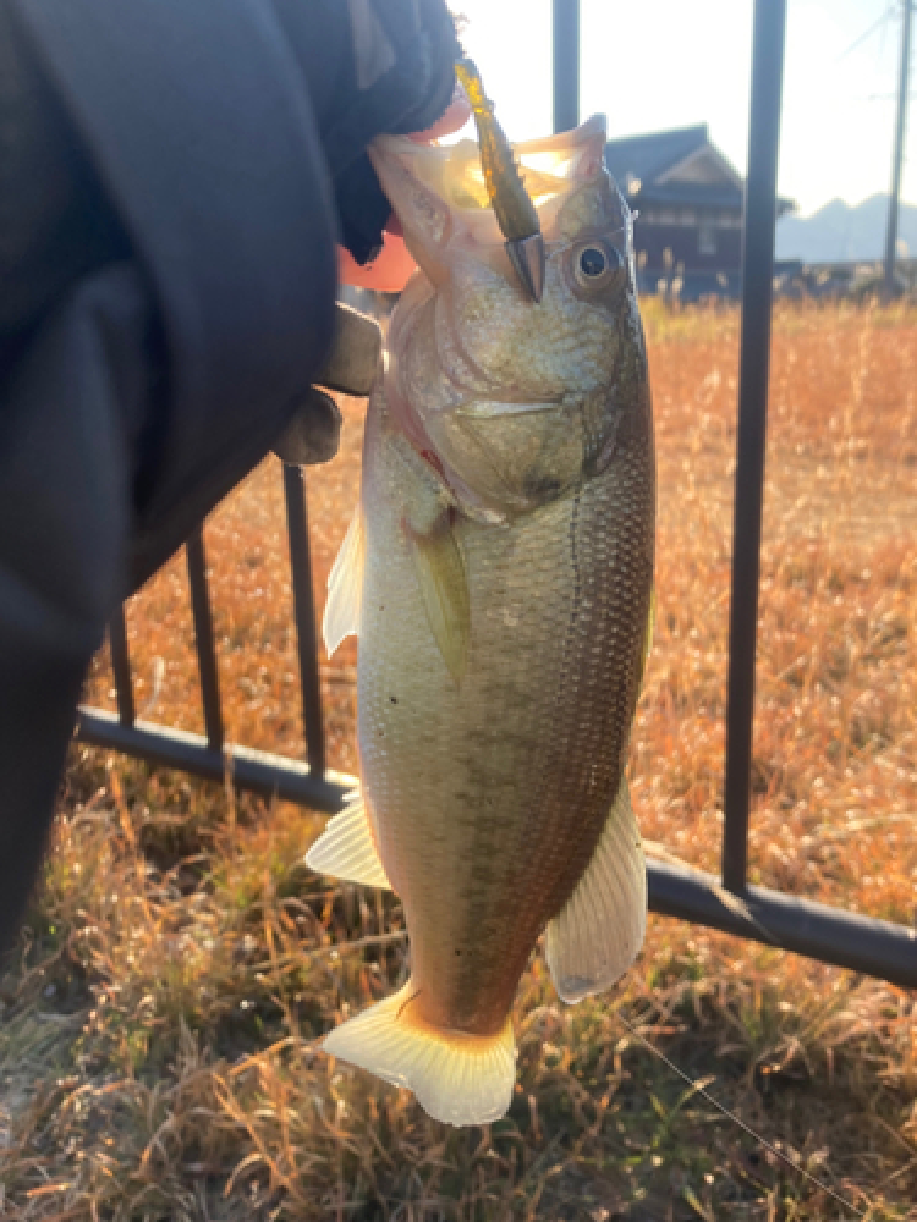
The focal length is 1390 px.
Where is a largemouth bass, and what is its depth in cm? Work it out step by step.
Position in the image: (500, 617)
Edge pixels: (470, 1123), (522, 147)
Apparent size = sqrt((522 - 470)**2 + (1123 - 147)**2) = 977 px
Actual size ~ 29.2 cm
Depth = focal length * actual size / apparent size = 1390 * 29.2 / 977 = 41.5 cm
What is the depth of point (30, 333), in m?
0.323
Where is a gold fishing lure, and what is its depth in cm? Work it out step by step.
Position in the image: (504, 186)
Edge pixels: (465, 59), (539, 299)
Apparent size = sqrt((539 - 465)**2 + (299 - 59)**2) = 251 px
Actual size ~ 6.7 cm
Depth = focal length * actual size / apparent size = 1390 * 6.7 / 251 = 37.1 cm
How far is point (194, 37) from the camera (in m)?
0.314
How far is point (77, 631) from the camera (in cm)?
30.9
